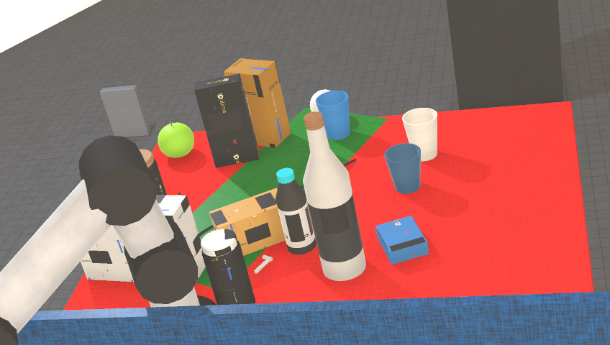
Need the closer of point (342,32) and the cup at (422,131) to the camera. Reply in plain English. Looking at point (342,32) and the cup at (422,131), the camera sits closer to the cup at (422,131).
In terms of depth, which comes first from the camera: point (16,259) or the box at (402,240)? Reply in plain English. Point (16,259) and the box at (402,240) differ in depth, and the closer of them is point (16,259).
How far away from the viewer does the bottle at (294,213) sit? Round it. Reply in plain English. By my estimate, the bottle at (294,213) is 169 centimetres from the camera.
